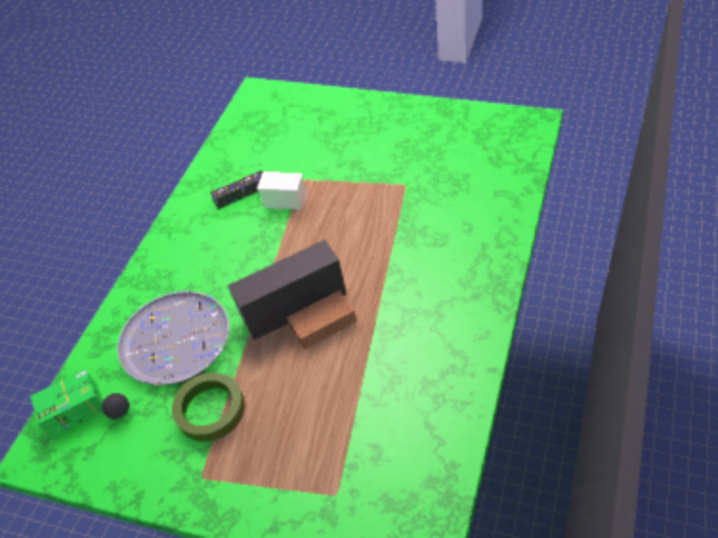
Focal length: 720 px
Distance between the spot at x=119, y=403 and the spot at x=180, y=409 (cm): 9 centimetres
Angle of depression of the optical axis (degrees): 49 deg
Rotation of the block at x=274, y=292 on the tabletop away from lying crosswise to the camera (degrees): 28 deg
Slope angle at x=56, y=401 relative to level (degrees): 1 deg
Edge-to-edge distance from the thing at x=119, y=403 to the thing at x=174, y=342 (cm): 3 centimetres
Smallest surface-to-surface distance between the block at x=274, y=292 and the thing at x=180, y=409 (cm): 8 centimetres
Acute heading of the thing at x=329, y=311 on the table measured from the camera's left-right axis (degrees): 29 deg
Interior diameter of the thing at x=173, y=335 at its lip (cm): 18 centimetres
